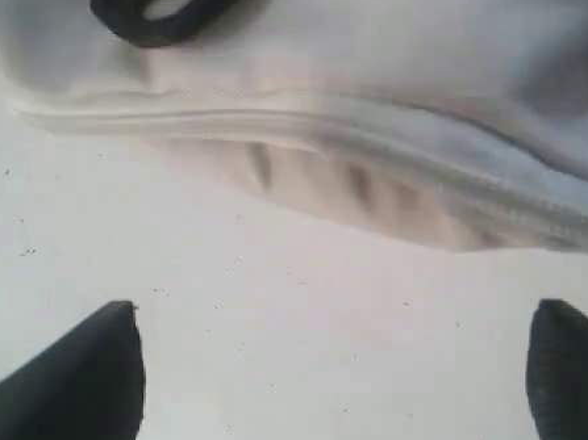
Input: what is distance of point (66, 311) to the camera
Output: about 338 millimetres
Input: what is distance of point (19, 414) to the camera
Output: about 83 millimetres
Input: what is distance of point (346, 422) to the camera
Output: about 286 millimetres
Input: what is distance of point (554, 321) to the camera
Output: about 105 millimetres
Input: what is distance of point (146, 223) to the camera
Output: about 311 millimetres
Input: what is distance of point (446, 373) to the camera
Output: about 265 millimetres
